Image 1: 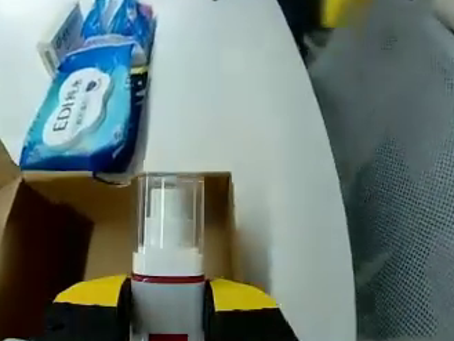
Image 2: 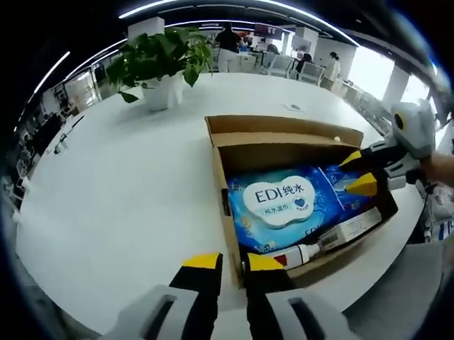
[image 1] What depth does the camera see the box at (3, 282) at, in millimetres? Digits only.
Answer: 143
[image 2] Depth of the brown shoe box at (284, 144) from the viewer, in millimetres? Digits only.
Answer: 191
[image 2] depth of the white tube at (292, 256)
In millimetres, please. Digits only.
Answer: 158
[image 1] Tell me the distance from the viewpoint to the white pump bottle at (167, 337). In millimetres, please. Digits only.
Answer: 94
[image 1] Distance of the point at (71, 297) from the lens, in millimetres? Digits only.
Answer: 80
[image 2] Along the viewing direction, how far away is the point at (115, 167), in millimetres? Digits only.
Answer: 265
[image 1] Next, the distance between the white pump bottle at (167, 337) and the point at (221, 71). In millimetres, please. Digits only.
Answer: 323
